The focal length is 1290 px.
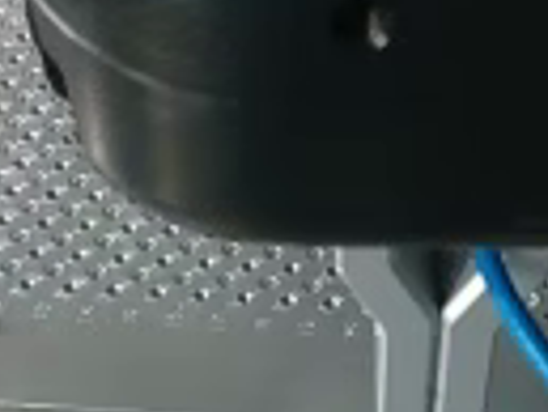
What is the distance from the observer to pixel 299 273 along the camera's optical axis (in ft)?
1.976

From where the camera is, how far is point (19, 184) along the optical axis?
0.649 m

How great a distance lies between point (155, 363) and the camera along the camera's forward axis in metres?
0.565

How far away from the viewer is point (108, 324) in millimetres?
581

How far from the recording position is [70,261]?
2.001ft

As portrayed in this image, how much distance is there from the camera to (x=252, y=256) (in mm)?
612

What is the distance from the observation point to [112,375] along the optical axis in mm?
560

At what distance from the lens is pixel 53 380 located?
1.833ft

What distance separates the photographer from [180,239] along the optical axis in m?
0.621

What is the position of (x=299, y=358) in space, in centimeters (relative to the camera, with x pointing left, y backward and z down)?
(-1.1, -56.5, 6.7)
